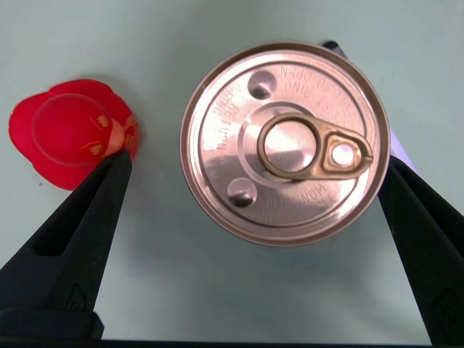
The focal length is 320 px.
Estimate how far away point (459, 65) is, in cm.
13.2
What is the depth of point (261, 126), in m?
0.10
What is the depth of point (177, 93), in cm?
14.4
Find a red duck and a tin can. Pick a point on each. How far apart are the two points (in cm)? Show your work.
Red duck: pixel (70, 131), depth ≈ 10.6 cm
Tin can: pixel (285, 144), depth ≈ 10.4 cm
Gap in the image plane ≈ 7.2 cm
Depth gap = 10.6 − 10.4 = 0.2 cm
Distance = √(gap in the image plane² + depth gap²) = √(7.2² + 0.2²) = 7.2 cm
